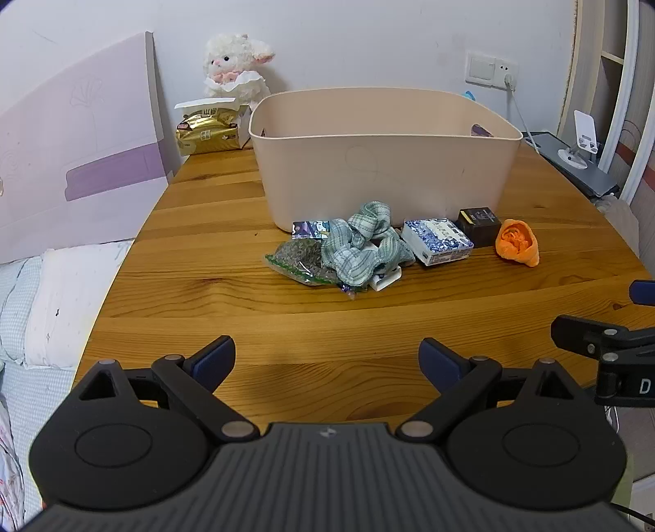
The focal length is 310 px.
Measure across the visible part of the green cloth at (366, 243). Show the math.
Physical size ≈ 7.3 cm
Endpoints: (323, 264), (394, 230)
Apparent size = √((394 − 323)² + (264 − 230)²) = 79 px
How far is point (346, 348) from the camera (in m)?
0.23
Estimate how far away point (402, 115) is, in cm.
41.2
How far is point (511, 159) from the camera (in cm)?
27.2
